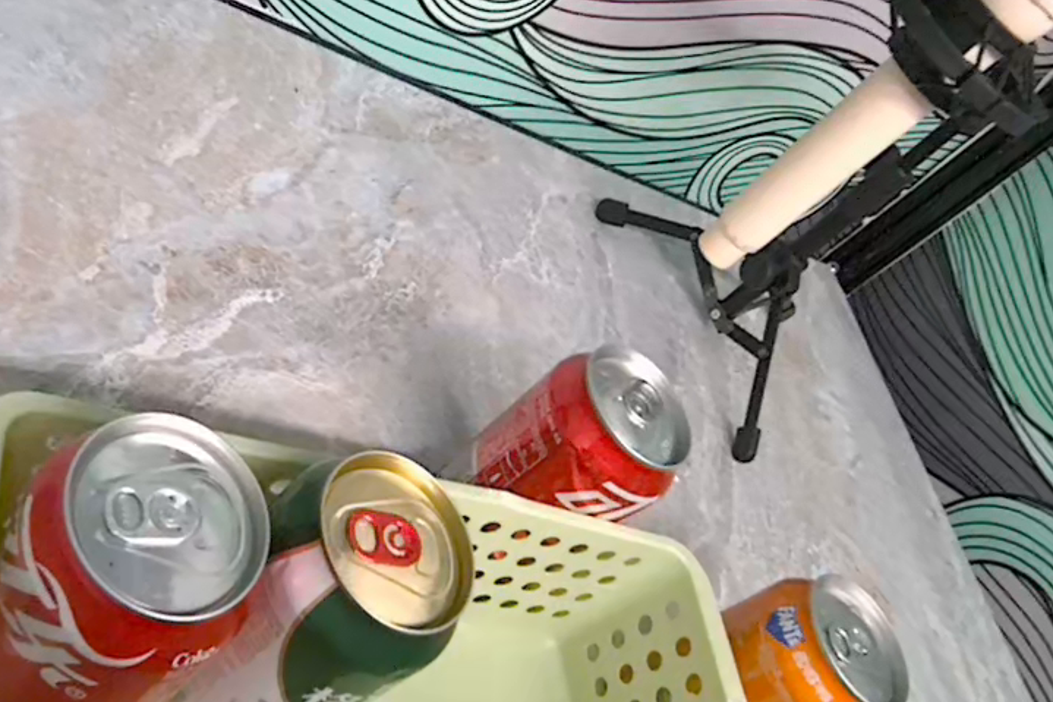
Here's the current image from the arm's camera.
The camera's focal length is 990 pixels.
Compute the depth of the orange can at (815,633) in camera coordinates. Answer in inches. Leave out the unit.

15.0

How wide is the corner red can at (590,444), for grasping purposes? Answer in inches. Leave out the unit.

2.8

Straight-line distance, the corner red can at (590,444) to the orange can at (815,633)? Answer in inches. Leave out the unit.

4.4

